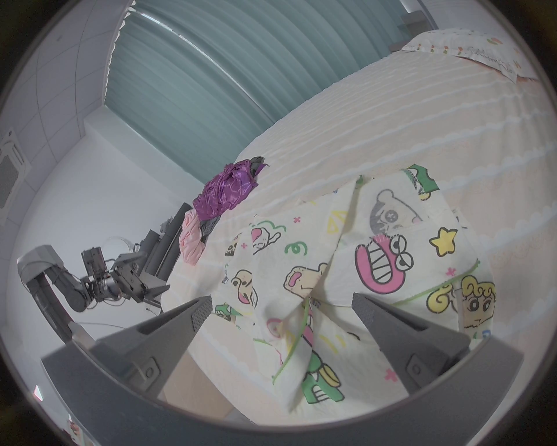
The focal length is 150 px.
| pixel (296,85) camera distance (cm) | 103.3 |
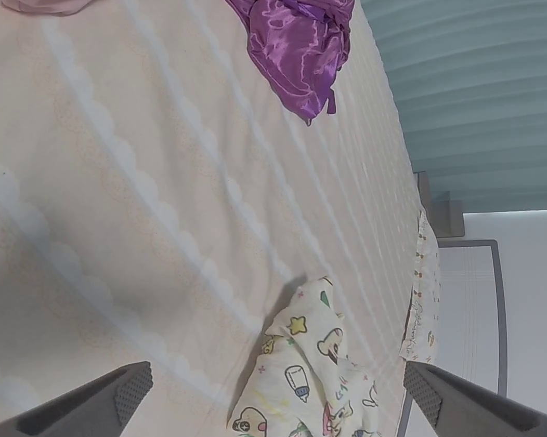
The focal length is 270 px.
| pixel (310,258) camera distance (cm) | 36.7 |
